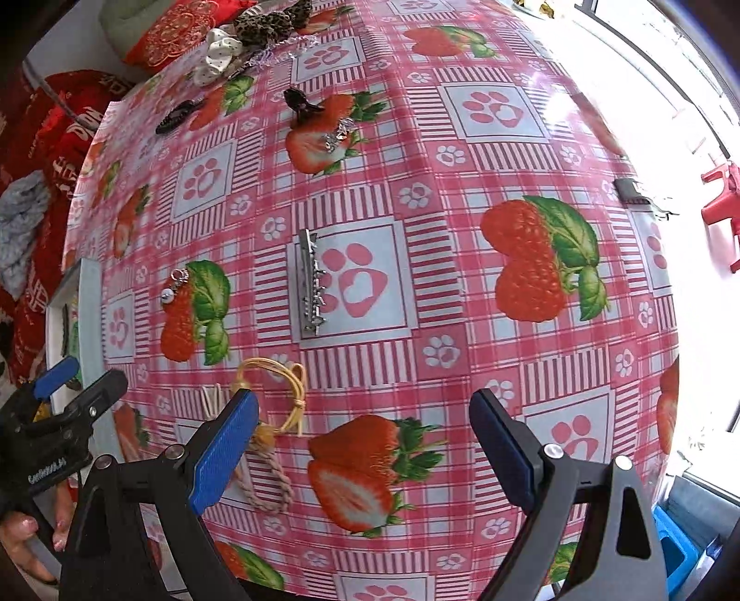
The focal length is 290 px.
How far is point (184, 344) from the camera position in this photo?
0.635 feet

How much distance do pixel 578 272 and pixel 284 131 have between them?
0.794 feet

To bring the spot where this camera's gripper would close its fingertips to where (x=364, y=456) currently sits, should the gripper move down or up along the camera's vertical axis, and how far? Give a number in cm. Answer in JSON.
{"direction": "down", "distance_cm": 4.7}

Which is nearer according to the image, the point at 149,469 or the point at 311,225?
the point at 149,469

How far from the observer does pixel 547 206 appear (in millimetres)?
145

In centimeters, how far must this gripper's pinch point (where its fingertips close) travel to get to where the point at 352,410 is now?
3.6

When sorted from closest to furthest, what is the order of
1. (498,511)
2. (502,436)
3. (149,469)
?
(149,469)
(502,436)
(498,511)

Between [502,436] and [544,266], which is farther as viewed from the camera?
[544,266]

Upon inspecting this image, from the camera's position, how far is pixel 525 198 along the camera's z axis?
14.9 cm

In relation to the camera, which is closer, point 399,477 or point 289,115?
point 399,477

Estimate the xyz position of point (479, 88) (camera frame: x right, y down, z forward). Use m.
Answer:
(0.096, -0.186, 0.162)

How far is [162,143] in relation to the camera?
0.24 m

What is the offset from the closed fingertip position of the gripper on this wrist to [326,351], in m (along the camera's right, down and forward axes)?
(-0.022, -0.016, 0.037)

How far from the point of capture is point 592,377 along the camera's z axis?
0.428ft

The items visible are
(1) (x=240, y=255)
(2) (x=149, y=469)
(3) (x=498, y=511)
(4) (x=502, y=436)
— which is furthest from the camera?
(1) (x=240, y=255)

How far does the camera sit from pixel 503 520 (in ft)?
0.43

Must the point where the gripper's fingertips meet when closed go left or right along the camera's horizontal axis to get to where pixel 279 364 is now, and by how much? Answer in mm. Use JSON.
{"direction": "left", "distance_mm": 51}

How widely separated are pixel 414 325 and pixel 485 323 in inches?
1.59

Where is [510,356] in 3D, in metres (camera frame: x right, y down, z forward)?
(0.083, 0.023, 0.143)

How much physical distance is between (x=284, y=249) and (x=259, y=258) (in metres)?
0.02

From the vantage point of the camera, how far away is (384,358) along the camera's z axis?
0.521 ft

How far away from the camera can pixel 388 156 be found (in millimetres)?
171

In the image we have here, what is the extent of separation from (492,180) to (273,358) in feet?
0.60

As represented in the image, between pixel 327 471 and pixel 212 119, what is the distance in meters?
0.35

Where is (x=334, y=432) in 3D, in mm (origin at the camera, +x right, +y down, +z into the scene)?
(-17, 70, 161)

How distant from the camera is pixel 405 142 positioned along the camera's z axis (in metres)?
0.17

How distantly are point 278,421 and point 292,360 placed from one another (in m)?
0.04
